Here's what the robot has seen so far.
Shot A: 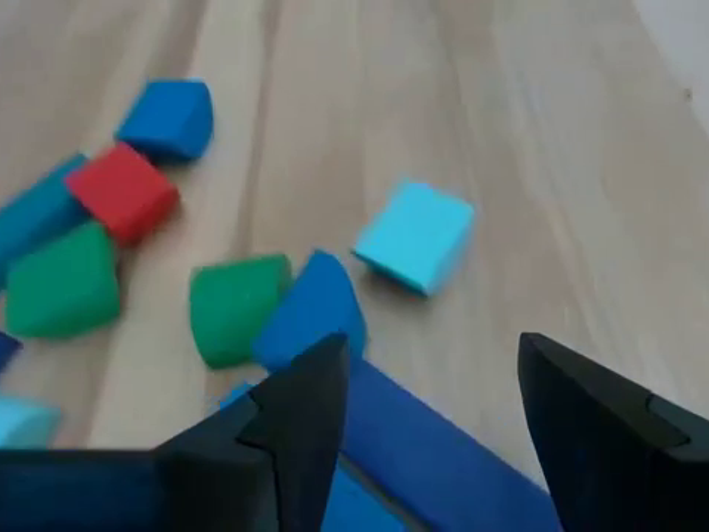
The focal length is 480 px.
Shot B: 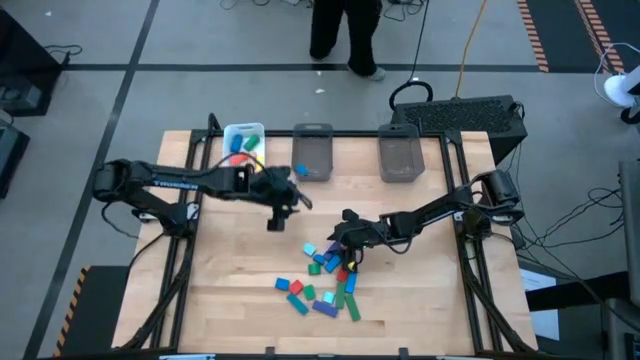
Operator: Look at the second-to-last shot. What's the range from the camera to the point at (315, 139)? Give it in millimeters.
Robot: 221 mm
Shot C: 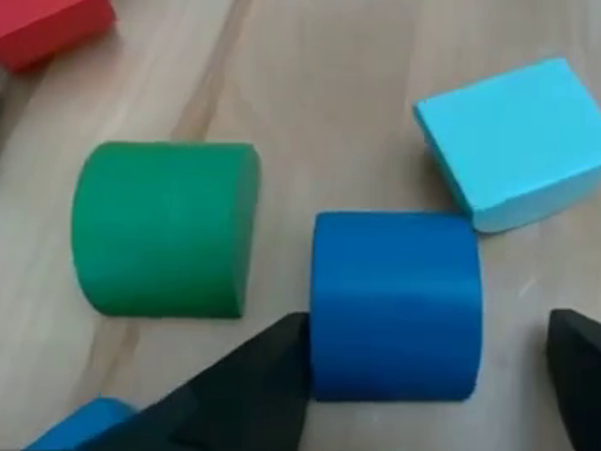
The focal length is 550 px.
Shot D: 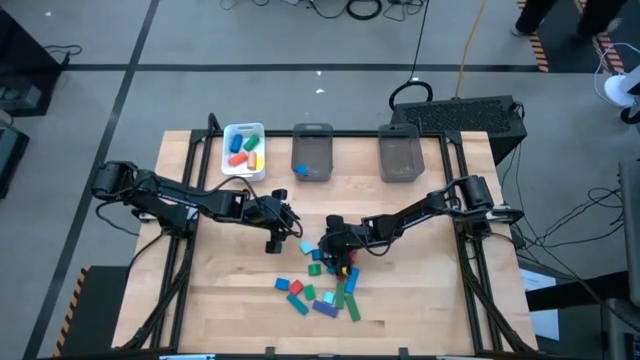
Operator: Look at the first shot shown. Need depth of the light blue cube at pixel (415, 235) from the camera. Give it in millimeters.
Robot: 164 mm
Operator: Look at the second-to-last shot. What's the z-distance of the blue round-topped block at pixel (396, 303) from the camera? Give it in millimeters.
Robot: 91 mm
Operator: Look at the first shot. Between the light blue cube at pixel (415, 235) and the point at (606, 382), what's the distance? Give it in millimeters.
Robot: 95 mm
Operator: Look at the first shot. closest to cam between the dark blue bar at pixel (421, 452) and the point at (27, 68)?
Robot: the dark blue bar at pixel (421, 452)
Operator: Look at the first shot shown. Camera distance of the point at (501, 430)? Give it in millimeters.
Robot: 142 mm
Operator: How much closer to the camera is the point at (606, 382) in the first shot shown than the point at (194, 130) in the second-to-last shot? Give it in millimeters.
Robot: 58 mm
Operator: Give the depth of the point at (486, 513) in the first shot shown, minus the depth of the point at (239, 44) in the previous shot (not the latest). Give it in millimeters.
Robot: -24 mm
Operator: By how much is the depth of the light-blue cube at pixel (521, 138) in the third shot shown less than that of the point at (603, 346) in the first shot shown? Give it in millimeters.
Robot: 44 mm
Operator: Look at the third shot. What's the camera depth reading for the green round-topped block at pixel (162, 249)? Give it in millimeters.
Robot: 105 mm
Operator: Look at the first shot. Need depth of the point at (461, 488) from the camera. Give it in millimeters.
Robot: 124 mm
